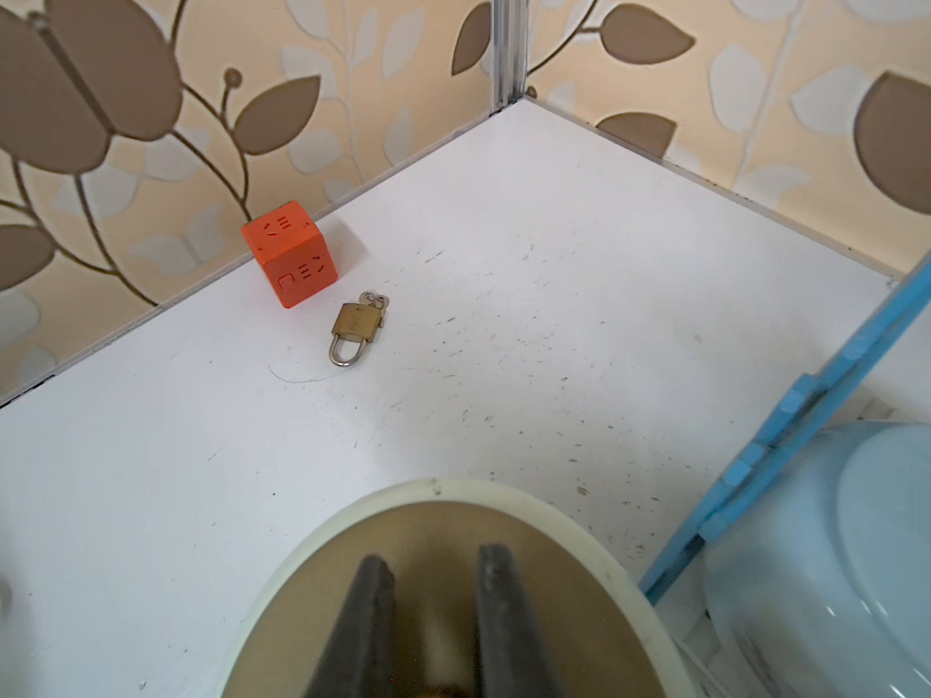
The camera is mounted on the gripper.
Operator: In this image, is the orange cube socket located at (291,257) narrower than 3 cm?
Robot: nope
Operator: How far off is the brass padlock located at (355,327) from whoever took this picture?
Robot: ~39.9 cm
